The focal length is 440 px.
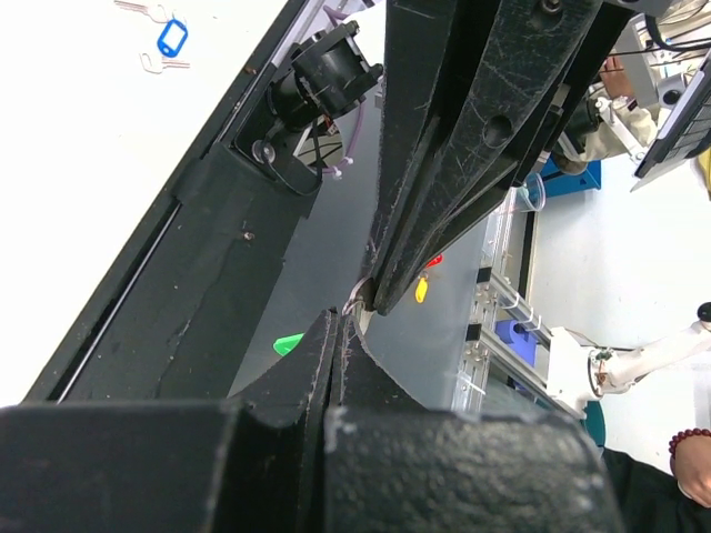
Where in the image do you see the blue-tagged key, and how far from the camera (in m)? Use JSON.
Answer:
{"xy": [169, 39], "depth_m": 0.462}

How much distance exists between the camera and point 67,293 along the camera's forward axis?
0.364m

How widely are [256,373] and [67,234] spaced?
0.223 meters

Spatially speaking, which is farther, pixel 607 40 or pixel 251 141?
pixel 251 141

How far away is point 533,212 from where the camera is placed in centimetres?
281.4

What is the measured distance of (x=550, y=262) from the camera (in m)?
2.542

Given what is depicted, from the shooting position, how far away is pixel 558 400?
86.6cm

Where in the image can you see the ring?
(358,298)

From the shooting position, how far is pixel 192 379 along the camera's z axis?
16.62 inches

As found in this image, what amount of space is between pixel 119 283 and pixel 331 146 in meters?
0.332

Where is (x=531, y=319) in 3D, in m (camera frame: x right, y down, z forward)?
(0.357, 0.095, 0.870)

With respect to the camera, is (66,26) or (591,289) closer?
(66,26)

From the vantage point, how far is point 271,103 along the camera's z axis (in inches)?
20.66

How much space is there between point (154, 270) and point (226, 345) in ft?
0.339

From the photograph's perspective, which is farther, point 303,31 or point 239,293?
point 303,31

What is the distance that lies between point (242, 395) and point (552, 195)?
2837 mm

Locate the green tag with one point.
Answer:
(288, 344)

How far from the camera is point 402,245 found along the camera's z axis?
157 mm

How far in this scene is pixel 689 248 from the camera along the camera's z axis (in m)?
2.046

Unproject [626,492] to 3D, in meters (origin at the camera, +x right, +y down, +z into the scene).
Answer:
(0.529, 0.428, 0.836)
